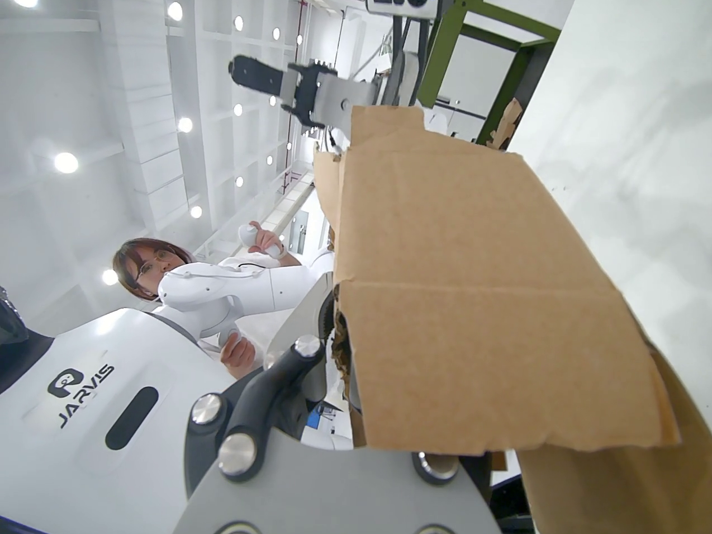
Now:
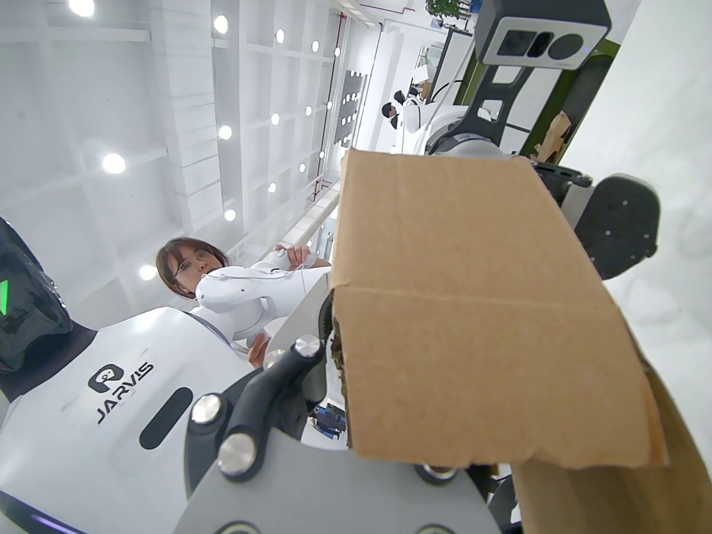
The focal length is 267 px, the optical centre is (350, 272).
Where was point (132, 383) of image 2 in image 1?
[93, 386]
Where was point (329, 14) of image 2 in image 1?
[289, 0]
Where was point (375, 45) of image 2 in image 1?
[337, 33]
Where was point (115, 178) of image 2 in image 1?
[68, 178]
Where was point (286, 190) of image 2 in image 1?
[255, 183]
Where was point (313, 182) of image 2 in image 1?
[282, 174]
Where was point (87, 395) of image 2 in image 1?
[47, 400]
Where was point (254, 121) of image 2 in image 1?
[215, 112]
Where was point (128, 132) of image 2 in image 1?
[79, 128]
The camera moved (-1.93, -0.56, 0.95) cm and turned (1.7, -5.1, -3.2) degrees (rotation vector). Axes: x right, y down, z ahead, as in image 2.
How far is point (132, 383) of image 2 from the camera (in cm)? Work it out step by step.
Same point in image 1: (93, 386)
Lens distortion: too large to triangulate
Depth by eye ≈ 27.5 cm
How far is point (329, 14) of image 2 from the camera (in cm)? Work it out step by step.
Same point in image 1: (289, 0)
Lens distortion: too large to triangulate
Depth by eye ≈ 572.0 cm
